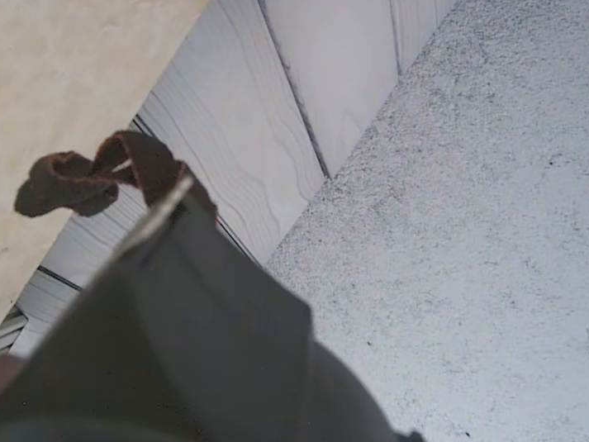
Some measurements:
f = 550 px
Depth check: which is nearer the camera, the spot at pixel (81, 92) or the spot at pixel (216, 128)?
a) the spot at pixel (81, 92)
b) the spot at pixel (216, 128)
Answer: a
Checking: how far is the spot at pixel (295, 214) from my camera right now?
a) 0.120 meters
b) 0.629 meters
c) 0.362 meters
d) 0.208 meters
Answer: b
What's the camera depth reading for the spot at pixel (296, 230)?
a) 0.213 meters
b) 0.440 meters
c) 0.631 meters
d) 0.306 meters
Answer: c
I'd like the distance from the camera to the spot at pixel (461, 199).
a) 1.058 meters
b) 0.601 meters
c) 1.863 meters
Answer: b
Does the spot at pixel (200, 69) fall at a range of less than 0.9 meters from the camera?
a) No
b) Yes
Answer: b
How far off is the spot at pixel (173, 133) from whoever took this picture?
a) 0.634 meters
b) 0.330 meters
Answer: a
